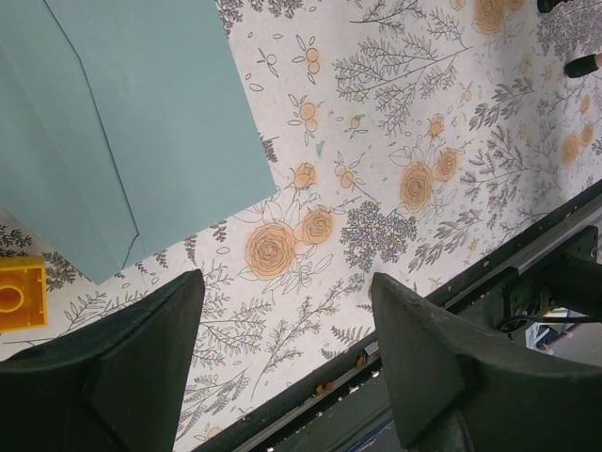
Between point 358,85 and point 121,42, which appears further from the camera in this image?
point 358,85

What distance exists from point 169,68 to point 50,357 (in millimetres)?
193

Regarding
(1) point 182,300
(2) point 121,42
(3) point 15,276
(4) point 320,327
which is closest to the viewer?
(1) point 182,300

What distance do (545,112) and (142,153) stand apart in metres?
0.420

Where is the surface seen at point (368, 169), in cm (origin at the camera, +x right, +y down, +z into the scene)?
(5.2, -4.4, 31.7)

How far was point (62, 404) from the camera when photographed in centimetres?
5.8

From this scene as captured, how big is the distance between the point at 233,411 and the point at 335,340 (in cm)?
9.7

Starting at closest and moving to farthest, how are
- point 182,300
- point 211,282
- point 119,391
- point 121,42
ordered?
1. point 119,391
2. point 182,300
3. point 121,42
4. point 211,282

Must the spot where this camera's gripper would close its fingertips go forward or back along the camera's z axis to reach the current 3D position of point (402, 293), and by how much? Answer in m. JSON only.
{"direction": "back", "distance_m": 0.031}

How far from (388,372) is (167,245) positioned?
0.530 feet

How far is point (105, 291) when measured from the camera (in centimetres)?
22.8

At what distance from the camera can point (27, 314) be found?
19.0cm

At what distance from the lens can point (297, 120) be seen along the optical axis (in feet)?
0.904

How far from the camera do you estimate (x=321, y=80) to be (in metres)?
0.280

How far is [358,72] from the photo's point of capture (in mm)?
295

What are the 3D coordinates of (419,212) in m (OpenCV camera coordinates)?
(0.105, -0.012, 0.360)

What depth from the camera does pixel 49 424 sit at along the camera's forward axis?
0.056 meters

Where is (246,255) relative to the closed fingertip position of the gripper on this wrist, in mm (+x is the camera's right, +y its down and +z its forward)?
(-31, 0, 125)

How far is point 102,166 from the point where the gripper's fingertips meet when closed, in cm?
13.2

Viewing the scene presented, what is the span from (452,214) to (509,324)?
0.578 ft

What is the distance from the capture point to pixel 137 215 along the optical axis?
0.229 meters

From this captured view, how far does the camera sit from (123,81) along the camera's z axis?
213 mm

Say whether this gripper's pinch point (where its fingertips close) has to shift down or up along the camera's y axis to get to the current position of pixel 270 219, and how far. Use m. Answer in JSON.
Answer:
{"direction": "up", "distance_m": 0.024}

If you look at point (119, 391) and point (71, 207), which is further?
point (71, 207)

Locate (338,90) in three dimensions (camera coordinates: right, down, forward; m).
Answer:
(0.026, -0.096, 0.289)

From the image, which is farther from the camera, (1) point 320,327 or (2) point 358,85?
(1) point 320,327

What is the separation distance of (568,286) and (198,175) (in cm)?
44.8
